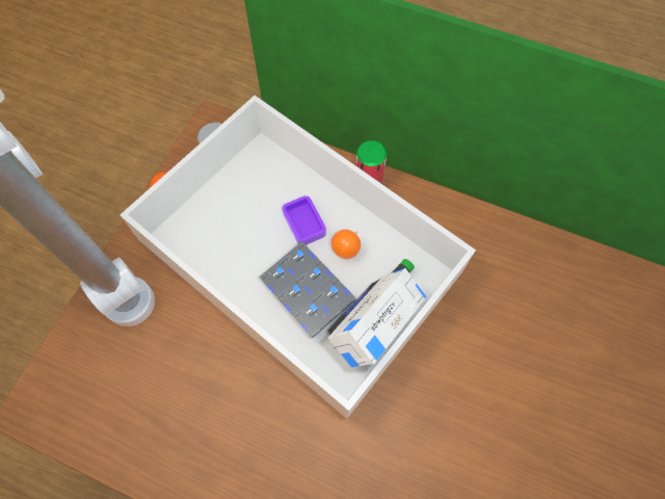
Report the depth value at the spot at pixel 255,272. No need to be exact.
Approximately 117 cm.

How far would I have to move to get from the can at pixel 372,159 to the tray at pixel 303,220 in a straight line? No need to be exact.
Somewhere around 21 cm.

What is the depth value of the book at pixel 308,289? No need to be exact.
Roughly 110 cm.

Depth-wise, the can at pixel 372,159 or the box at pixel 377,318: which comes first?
Pretty sure it's the box.

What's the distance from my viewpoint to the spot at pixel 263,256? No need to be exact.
118 cm or so.

